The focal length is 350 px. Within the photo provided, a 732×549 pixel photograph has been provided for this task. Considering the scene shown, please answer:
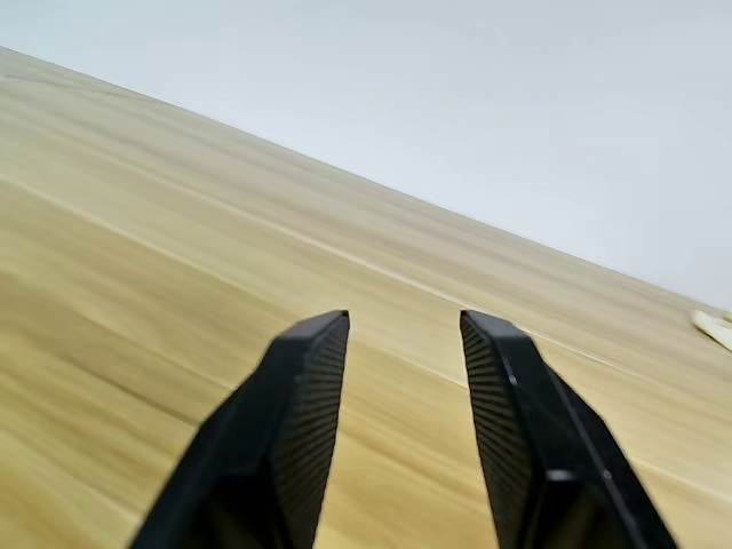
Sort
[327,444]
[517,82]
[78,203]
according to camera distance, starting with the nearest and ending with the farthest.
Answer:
[327,444] < [78,203] < [517,82]

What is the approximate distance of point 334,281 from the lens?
301 millimetres

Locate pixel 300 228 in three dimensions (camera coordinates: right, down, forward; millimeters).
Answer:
(-71, -69, 364)

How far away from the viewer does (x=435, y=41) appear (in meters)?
0.49

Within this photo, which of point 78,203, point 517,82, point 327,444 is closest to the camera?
point 327,444

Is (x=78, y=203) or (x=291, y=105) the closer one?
(x=78, y=203)

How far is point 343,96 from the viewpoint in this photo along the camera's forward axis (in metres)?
0.55

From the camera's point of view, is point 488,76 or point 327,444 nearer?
point 327,444

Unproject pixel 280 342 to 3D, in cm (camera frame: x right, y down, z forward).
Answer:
(-1.8, 1.0, 7.2)

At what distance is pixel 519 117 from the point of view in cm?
50.1

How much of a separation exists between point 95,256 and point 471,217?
52.6 centimetres

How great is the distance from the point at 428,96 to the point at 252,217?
342 mm

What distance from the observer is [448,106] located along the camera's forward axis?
51.7cm

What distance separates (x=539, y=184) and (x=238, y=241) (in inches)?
18.18

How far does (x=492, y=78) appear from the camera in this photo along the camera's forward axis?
0.49m

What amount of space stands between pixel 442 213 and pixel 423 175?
0.07 meters

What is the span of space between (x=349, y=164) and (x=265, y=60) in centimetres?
20.0

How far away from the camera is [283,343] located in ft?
0.23

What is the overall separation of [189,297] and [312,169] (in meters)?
0.41

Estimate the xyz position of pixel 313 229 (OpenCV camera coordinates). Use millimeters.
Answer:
(-58, -69, 372)

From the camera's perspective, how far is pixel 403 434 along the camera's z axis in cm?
18.5

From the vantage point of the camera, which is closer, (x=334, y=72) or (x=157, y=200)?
(x=157, y=200)

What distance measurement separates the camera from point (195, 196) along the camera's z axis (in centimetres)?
35.3
